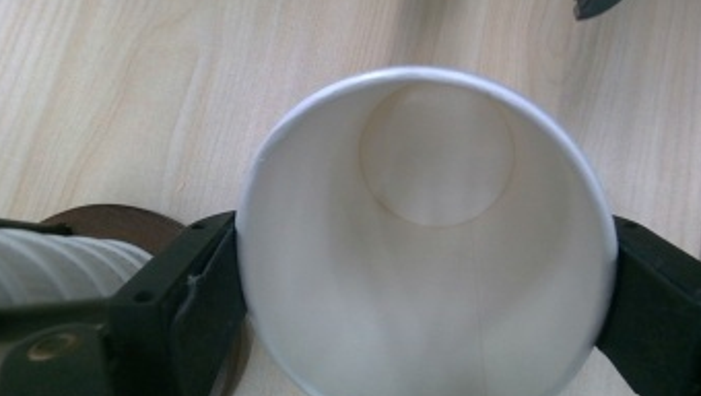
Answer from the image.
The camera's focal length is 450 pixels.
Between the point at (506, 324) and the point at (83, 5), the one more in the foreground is the point at (506, 324).
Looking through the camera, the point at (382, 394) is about 3.7 inches away.
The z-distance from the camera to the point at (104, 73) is 8.1 inches.
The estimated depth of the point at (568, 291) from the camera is 3.5 inches.
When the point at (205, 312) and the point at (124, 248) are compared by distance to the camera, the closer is the point at (205, 312).
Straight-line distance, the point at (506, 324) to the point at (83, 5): 8.9 inches.
